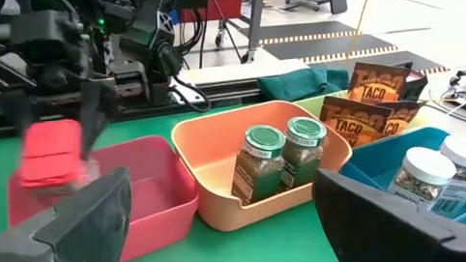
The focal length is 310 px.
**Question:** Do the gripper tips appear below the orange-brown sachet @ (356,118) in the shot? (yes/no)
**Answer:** Yes.

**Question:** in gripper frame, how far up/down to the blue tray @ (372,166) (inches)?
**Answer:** Down by 5.9 in.

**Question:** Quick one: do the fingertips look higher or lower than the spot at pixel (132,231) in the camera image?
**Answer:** Higher.

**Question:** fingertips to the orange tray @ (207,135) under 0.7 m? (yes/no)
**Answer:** Yes.

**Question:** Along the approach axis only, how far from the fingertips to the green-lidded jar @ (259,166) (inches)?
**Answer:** 8.3 in.

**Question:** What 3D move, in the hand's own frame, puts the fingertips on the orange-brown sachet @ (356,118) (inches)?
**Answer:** Right by 7.8 in, then down by 3.0 in, then forward by 11.4 in.

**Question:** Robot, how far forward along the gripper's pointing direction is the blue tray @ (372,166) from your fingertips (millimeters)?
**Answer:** 294 mm.

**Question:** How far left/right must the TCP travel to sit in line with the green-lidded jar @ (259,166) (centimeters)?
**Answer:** Right by 5.9 cm.

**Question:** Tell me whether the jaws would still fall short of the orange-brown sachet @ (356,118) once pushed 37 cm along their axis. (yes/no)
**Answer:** No.

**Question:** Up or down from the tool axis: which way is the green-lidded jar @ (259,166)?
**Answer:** Down.

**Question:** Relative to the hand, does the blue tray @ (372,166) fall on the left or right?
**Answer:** Right.

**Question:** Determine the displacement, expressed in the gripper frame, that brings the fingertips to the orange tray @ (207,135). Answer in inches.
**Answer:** Right by 0.2 in, then down by 4.3 in, then forward by 12.3 in.

